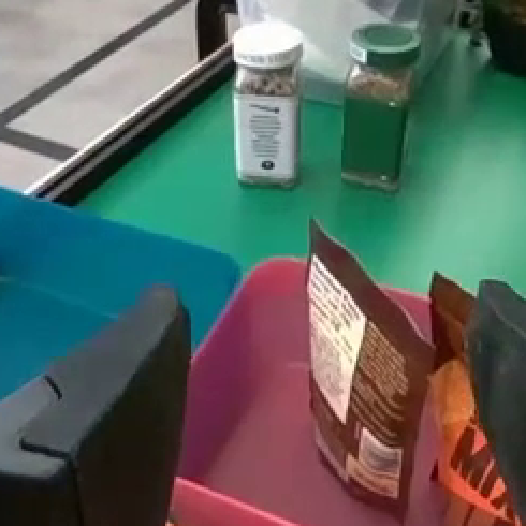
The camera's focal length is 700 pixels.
Q: Tell me if the white-capped jar located at column 267, row 41 would slide into a 3.7 inches opening without touching the sides. Write 1 for yes and 0 for no.
A: 1
Q: What's the depth to the reddish-brown packet located at column 372, row 353? A rough figure will do. Write numbers in words.
A: Ten inches
Q: Give me the longest visible dimension of the dark green jar located at column 387, row 44. A rough figure will do. Write numbers in words.
A: Four inches
